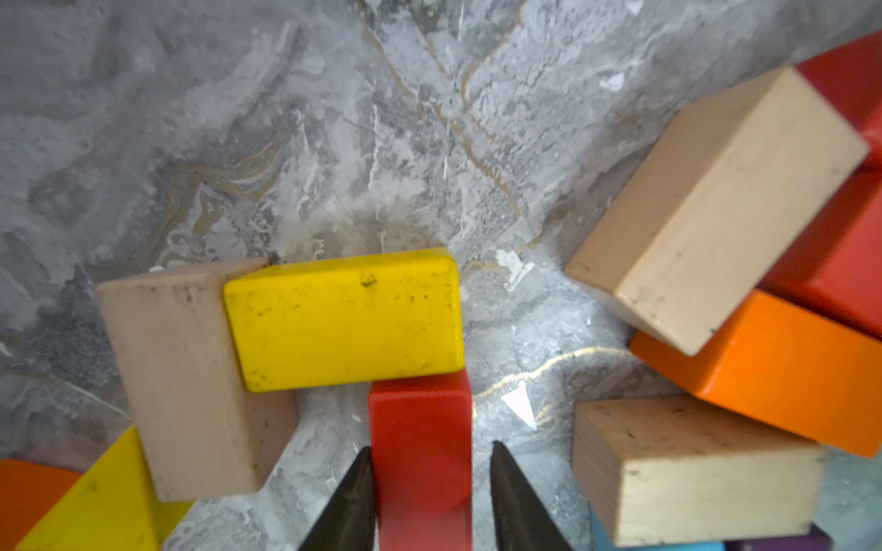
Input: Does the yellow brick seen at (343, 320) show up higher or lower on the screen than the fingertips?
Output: higher
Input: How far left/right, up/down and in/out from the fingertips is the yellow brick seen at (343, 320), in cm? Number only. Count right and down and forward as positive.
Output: (-2.2, -4.6, 0.2)
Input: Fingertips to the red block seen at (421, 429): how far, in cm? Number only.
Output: 2.0
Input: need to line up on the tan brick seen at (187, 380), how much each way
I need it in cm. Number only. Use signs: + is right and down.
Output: (-6.1, -3.3)
